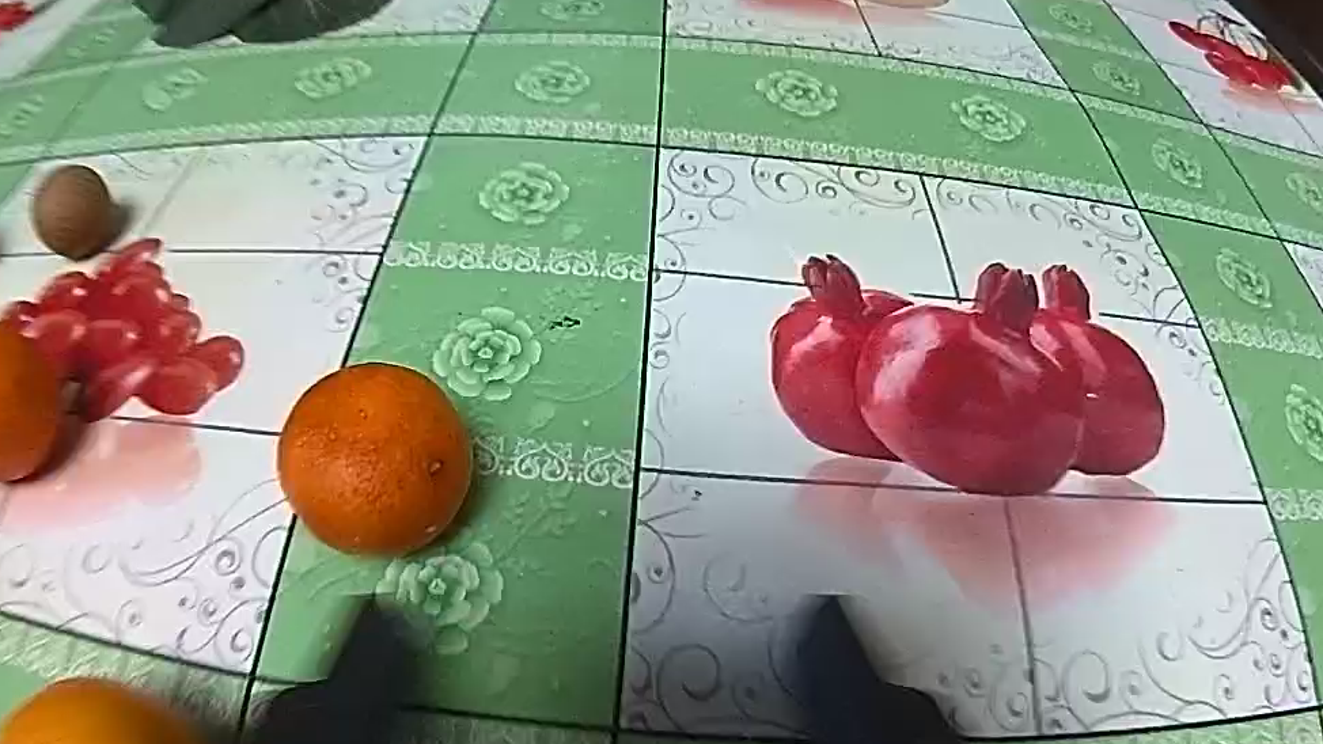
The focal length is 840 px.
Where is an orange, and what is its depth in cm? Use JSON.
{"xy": [370, 452], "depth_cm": 12.1}
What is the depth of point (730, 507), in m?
0.141
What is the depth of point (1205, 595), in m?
0.124
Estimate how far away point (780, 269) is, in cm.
17.6
